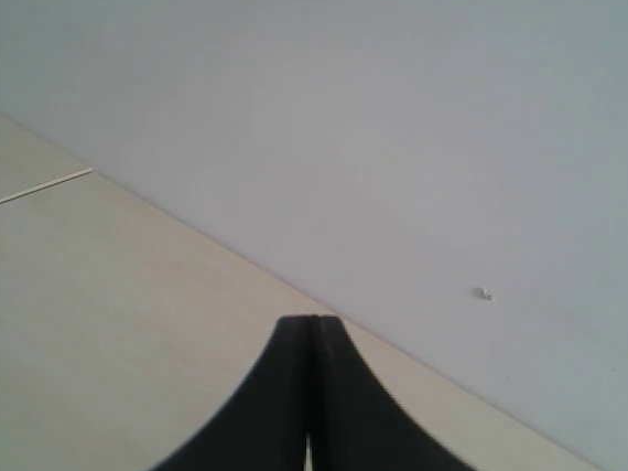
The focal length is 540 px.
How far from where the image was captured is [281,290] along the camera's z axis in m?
0.689

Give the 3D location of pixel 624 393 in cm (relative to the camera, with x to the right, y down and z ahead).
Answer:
(36.2, 18.3, 65.4)

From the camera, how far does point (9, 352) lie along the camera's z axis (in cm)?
41.2

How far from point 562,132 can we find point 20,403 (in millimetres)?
533

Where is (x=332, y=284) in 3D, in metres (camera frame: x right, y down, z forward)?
(0.023, 0.061, 0.692)

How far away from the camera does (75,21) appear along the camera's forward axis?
63.6 centimetres

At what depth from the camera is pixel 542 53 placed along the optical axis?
20.68 inches

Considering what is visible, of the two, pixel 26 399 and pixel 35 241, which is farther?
pixel 35 241

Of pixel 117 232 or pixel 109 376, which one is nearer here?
pixel 109 376

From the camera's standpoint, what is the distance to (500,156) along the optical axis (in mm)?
577

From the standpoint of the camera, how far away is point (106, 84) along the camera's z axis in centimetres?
66.0

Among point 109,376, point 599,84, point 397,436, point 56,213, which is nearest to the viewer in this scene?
point 397,436

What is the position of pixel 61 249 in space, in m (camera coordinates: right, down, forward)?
(-0.253, 0.014, 0.544)

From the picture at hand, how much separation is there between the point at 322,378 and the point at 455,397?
63.7 centimetres

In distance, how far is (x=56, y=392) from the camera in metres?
0.404

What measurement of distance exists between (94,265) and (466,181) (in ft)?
1.321

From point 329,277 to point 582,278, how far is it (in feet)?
0.942

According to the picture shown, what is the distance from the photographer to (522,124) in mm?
558

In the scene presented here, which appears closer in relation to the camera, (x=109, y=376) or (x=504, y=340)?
(x=109, y=376)

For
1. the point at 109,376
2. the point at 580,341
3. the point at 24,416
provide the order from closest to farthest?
the point at 24,416
the point at 109,376
the point at 580,341

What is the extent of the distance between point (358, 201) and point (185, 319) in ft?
0.780

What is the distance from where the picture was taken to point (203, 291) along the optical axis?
1.984 ft

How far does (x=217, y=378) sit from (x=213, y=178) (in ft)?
0.888
